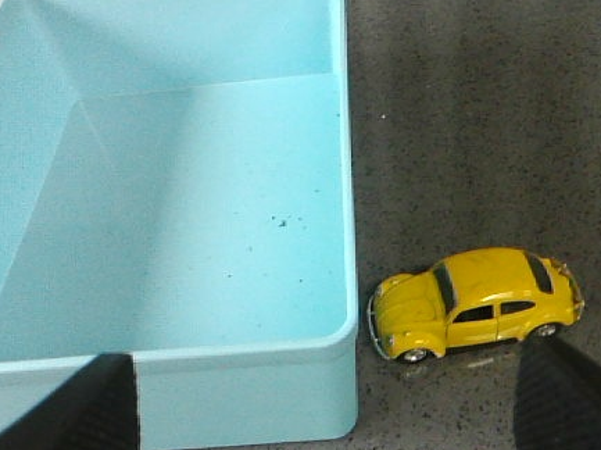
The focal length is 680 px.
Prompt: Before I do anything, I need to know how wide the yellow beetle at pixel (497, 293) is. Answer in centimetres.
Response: 4.7 cm

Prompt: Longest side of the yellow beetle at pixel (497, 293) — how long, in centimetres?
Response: 11.3 cm

